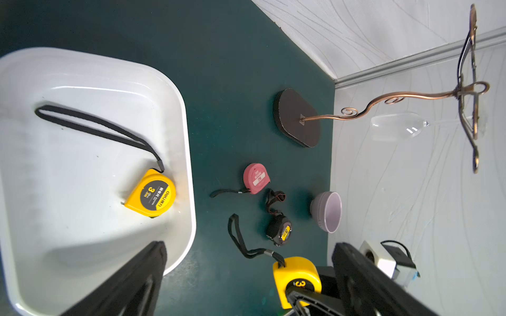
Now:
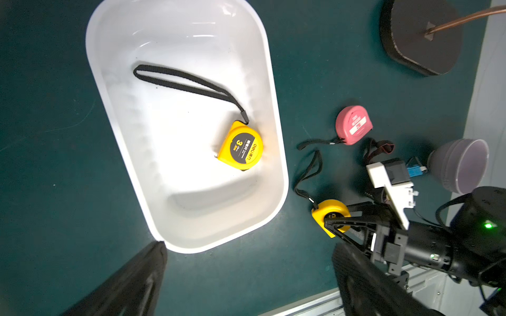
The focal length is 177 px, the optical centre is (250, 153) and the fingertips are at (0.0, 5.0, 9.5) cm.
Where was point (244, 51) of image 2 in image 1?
[166, 110]
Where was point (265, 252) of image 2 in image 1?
[169, 311]
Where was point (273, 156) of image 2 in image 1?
[184, 203]
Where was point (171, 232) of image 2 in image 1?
[41, 298]
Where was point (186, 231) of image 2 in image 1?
[65, 294]
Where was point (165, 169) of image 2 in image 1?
[53, 216]
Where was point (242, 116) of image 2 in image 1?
[158, 164]
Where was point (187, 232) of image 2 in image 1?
[67, 296]
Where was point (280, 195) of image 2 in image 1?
[187, 241]
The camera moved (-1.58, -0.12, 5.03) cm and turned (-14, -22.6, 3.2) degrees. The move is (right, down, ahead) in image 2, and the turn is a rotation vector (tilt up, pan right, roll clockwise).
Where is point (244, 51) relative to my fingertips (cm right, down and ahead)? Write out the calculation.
Same point in image 1: (166, 110)
Lens distortion: small, but non-square pixels can throw off triangulation
Depth ≈ 21.8 cm
Right of the camera ≈ -0.8 cm
Down from the camera ≈ -11.7 cm
From the fingertips = (right, down, depth) - fingertips = (-0.8, -11.7, 21.8) - (0.0, 5.0, 9.5) = (-0.8, -16.7, 12.3) cm
Between the fingers? no
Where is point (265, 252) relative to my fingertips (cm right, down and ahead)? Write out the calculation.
Same point in image 1: (169, 311)
Lens distortion: small, but non-square pixels can throw off triangulation
Depth ≈ 31.0 cm
Right of the camera ≈ 2.6 cm
Down from the camera ≈ 16.4 cm
From the fingertips = (right, down, depth) - fingertips = (2.6, 16.4, 31.0) - (0.0, 5.0, 9.5) = (2.6, 11.4, 21.5) cm
Between the fingers? no
